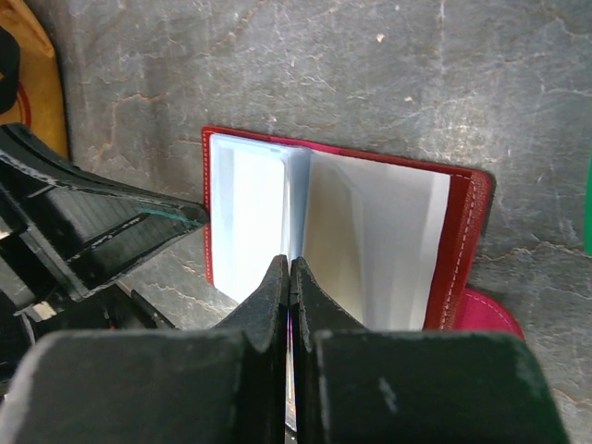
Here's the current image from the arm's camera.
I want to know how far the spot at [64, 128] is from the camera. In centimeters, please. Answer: 38 cm
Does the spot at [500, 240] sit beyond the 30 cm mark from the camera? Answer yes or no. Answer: No
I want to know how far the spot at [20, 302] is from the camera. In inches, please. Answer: 7 in
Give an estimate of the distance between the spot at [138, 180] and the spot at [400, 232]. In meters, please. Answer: 0.23 m
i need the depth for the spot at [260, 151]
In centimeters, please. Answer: 18 cm
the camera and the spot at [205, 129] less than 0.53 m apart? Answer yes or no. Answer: Yes
